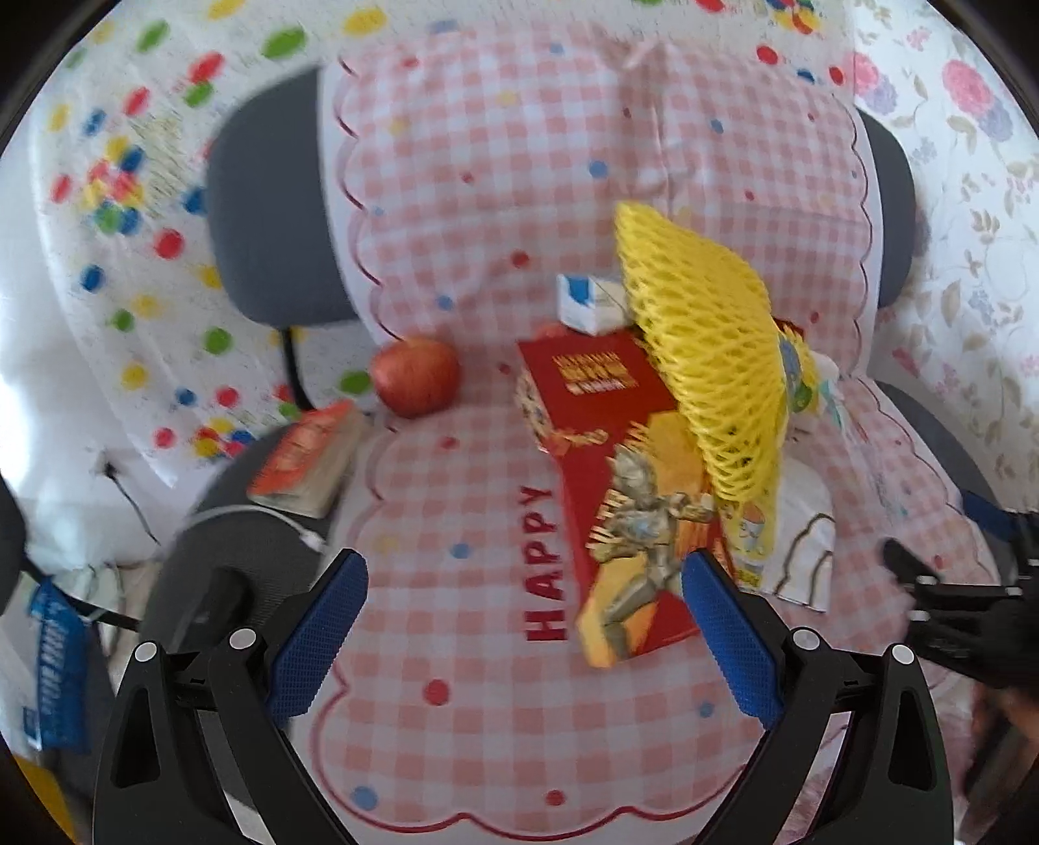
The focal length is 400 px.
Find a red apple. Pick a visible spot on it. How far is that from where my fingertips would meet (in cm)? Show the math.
Where the fingertips would meet: pixel (522, 547), depth ≈ 13.1 cm
Red apple: pixel (416, 374), depth ≈ 32.5 cm
Ahead = object depth − fingertip depth = 32.5 − 13.1 = 19.4 cm
Right of the fingertips ≈ -8.9 cm
Down from the fingertips ≈ -9.2 cm
Total distance = √(ahead² + right² + down²) = √(19.4² + (-8.9)² + (-9.2)²) = 23.2 cm
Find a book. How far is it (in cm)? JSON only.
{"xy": [300, 476], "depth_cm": 26.6}
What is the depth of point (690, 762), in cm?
13.7
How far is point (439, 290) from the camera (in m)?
0.324
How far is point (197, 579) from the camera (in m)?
0.216
